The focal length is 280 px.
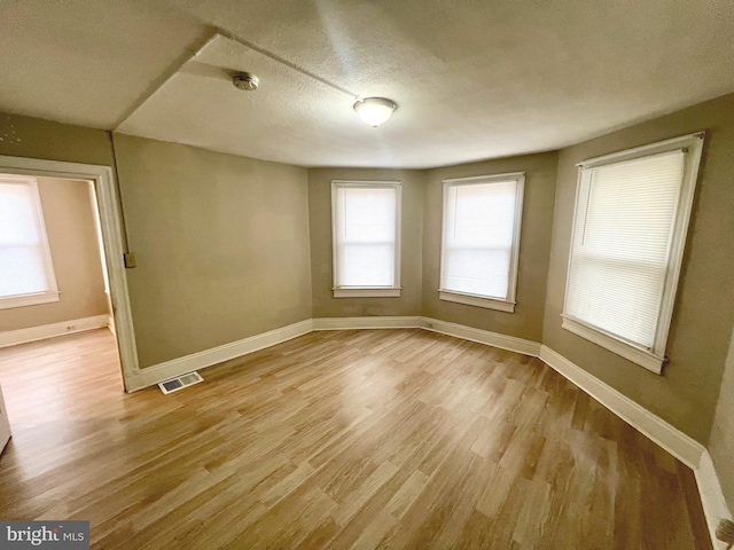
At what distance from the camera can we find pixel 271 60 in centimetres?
139

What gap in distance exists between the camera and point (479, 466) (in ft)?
6.13

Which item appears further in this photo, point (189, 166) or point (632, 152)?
point (189, 166)

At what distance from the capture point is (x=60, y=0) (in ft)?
3.31

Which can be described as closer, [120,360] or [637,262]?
[637,262]

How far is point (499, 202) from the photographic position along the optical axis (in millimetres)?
3529

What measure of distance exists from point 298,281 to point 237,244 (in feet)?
3.35

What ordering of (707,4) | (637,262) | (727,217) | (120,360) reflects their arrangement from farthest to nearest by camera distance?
(120,360) > (637,262) > (727,217) > (707,4)

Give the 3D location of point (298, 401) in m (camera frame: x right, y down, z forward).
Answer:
(-0.63, 1.18, 2.58)

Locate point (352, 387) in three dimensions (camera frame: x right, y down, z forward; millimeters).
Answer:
(-144, 1134, 2797)

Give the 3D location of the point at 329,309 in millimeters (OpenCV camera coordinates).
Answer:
(-584, 548, 4367)

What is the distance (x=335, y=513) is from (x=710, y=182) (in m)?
3.13

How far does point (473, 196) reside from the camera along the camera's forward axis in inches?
147

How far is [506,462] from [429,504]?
66 cm

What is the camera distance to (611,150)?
246 cm

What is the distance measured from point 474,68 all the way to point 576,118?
4.11ft

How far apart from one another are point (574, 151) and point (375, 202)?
2.38 meters

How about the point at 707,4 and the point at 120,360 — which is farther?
the point at 120,360

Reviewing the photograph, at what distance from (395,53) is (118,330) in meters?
3.25

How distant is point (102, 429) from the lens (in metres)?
2.22

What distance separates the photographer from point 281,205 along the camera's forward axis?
3795 millimetres

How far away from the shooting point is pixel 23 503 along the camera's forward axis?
158 cm

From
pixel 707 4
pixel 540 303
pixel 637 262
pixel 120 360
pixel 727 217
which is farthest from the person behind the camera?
pixel 540 303
